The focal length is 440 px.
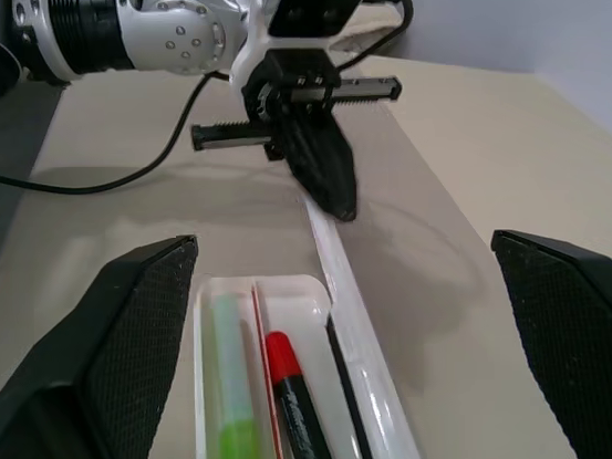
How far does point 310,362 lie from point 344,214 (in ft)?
0.315

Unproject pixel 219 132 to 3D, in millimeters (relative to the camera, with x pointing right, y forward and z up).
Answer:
(-52, 264, 59)

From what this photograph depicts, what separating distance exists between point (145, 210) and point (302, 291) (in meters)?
0.144

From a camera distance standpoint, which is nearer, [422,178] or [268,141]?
[268,141]

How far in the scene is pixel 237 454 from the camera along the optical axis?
0.225 meters

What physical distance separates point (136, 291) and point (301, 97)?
187mm

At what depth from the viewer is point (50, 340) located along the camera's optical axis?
0.062 m

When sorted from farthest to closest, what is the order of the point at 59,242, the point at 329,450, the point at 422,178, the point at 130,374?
1. the point at 422,178
2. the point at 59,242
3. the point at 329,450
4. the point at 130,374

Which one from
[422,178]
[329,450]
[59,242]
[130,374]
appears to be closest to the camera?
[130,374]

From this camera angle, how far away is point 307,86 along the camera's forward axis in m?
0.233

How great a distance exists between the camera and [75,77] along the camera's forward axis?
28.5 cm

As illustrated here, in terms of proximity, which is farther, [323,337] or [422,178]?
[422,178]

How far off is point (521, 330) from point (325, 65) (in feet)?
0.612

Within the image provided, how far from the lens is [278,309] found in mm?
293

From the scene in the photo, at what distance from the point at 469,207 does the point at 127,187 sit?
317 millimetres

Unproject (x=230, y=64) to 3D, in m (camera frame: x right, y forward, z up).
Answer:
(-0.049, 0.281, 0.107)

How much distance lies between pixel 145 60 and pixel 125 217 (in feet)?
0.405

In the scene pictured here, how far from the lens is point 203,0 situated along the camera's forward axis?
0.255 meters

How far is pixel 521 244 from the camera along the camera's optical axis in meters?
0.090

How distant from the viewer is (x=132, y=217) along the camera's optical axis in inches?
13.41

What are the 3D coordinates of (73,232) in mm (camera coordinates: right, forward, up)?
(-171, 322, -2)

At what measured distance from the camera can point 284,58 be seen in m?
0.233
